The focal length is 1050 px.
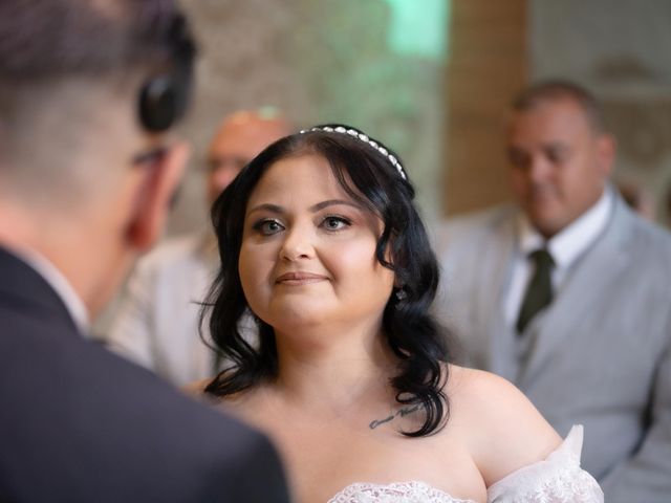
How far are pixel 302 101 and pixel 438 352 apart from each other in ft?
11.9

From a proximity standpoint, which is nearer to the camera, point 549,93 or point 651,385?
point 651,385

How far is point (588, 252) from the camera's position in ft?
11.0

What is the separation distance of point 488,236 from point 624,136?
2.27 m

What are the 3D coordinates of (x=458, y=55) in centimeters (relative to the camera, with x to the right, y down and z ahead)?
(69, -110, 588)

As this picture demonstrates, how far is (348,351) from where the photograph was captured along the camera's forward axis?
1861 millimetres

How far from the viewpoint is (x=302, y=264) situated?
5.71 ft

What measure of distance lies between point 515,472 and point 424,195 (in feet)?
13.5

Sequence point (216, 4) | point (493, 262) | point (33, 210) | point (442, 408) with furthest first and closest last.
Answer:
point (216, 4), point (493, 262), point (442, 408), point (33, 210)

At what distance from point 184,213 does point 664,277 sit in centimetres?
268

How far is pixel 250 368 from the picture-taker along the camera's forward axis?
199 cm

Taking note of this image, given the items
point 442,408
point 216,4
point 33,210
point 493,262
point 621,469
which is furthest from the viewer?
point 216,4

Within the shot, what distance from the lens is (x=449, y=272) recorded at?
3.35 metres

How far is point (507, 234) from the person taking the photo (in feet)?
11.8

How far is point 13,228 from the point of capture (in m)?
0.95

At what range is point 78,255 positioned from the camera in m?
0.97

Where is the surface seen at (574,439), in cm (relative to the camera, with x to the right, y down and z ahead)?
(41, 33, 182)

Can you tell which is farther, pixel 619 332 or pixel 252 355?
pixel 619 332

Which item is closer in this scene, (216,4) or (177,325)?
(177,325)

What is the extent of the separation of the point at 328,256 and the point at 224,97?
3.62m

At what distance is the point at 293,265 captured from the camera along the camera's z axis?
5.73 ft

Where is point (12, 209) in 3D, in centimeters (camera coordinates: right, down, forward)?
(-29, -4, 95)

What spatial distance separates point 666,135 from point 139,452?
5134 mm
